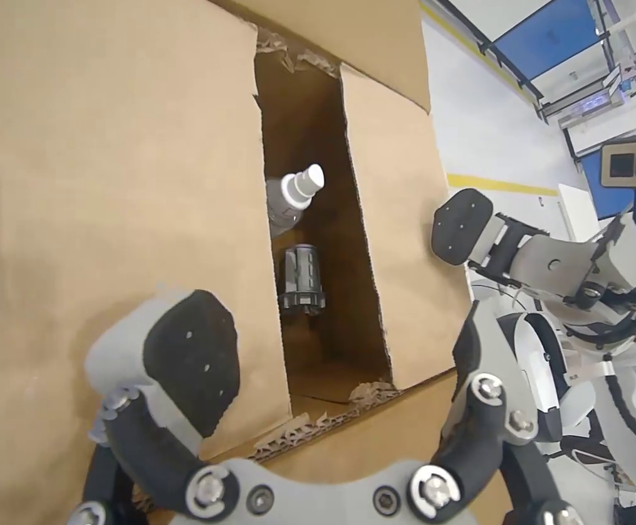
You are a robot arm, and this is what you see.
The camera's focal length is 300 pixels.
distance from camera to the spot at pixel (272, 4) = 190 mm
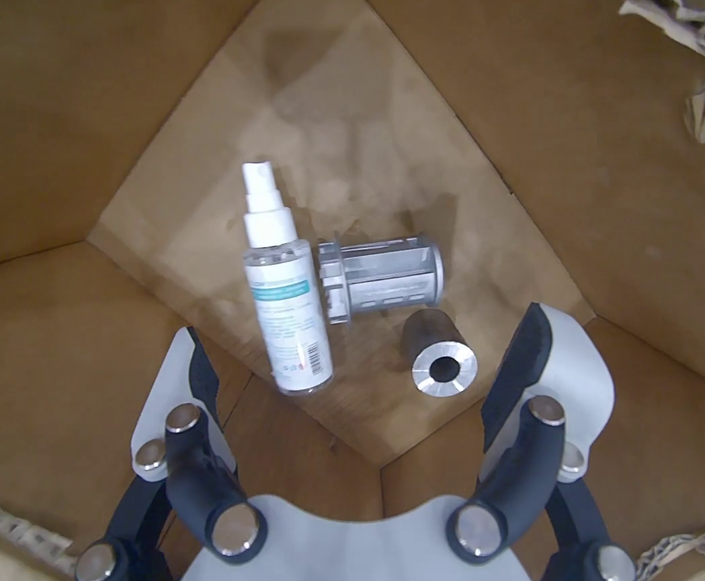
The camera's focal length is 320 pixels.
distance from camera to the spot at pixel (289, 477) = 205 mm
